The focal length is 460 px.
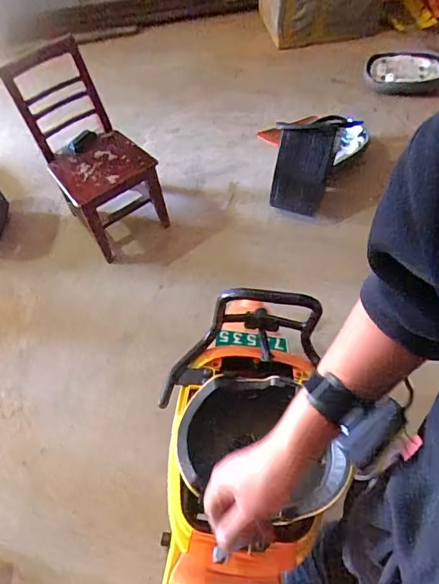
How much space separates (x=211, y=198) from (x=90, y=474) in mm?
1136

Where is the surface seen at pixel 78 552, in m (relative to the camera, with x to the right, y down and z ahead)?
(-0.377, 0.701, 1.227)

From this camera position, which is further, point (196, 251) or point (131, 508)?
point (196, 251)

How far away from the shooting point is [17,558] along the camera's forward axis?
121.2 centimetres

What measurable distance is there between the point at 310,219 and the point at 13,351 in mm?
1257

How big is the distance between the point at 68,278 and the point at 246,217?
2.426 feet

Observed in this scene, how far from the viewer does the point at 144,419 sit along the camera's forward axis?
139.0 centimetres

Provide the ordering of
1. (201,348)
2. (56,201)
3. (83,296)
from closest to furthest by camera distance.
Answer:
1. (201,348)
2. (83,296)
3. (56,201)

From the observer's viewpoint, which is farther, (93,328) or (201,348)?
(93,328)

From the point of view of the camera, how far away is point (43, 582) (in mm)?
1180

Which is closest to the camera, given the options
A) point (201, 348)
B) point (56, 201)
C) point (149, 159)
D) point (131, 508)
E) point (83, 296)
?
point (201, 348)

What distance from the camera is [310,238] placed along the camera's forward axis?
1.879 m

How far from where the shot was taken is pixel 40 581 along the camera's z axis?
118.3 centimetres

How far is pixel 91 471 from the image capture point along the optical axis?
4.413ft

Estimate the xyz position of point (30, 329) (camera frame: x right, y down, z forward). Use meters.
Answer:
(-0.633, 0.125, 1.540)

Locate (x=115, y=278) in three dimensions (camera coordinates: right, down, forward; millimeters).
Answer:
(-367, -47, 1625)

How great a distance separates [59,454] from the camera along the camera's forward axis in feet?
4.486

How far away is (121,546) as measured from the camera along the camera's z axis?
4.074 feet

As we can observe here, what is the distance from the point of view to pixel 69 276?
5.140ft

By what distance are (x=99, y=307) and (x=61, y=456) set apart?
19.59 inches

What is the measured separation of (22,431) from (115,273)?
594 mm

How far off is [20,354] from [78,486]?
1.586 feet

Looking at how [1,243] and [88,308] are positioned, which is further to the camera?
[1,243]
